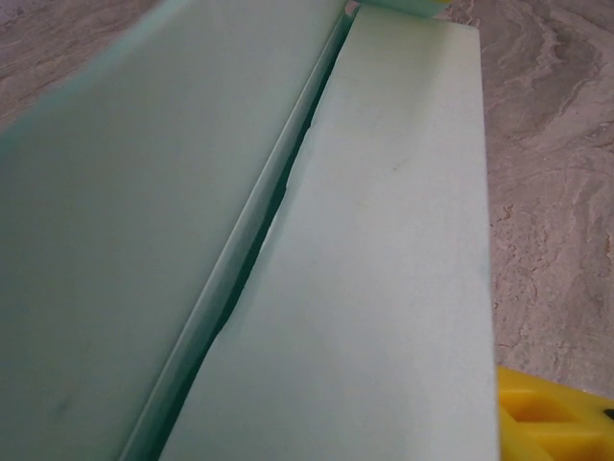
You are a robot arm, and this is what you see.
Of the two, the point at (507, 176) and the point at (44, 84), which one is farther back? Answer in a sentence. In terms of distance to the camera, between the point at (507, 176) and the point at (44, 84) the larger belongs to the point at (44, 84).
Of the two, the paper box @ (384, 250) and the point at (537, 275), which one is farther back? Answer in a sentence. In terms of distance to the camera, between the paper box @ (384, 250) and the point at (537, 275) the larger belongs to the point at (537, 275).
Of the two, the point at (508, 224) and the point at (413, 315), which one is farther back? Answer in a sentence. In terms of distance to the camera, between the point at (508, 224) and the point at (413, 315) the larger belongs to the point at (508, 224).
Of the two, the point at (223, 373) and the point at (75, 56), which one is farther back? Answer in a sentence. In terms of distance to the camera, between the point at (223, 373) and the point at (75, 56) the larger belongs to the point at (75, 56).
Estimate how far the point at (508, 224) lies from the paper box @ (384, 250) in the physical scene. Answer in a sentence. The straight-line distance between the paper box @ (384, 250) and the point at (508, 224) is 15.3 centimeters.
